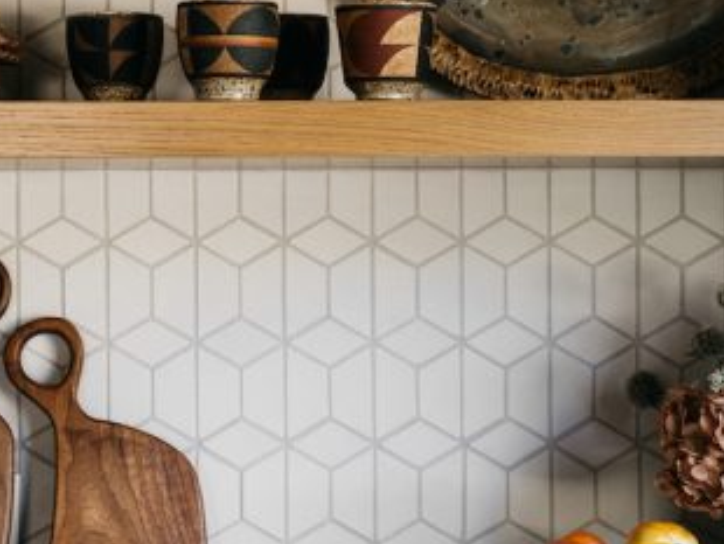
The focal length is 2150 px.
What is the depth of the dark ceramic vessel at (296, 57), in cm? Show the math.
Edges: (311, 13), (291, 101)
Real size ≈ 10.1 cm
Size in pixels = √((311 - 291)² + (101 - 13)²) = 90 px
Depth = focal length × real size / size in pixels = 2150 × 10.1 / 90 = 241.3 cm
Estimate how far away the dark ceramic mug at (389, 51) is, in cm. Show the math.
Edges: (383, 3), (383, 98)
Real size ≈ 10.2 cm
Size in pixels = 98 - 3 = 95 px
Depth = focal length × real size / size in pixels = 2150 × 10.2 / 95 = 230.8 cm
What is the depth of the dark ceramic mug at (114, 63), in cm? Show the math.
Edges: (65, 56), (163, 56)
Real size ≈ 10.8 cm
Size in pixels = 163 - 65 = 98 px
Depth = focal length × real size / size in pixels = 2150 × 10.8 / 98 = 236.9 cm
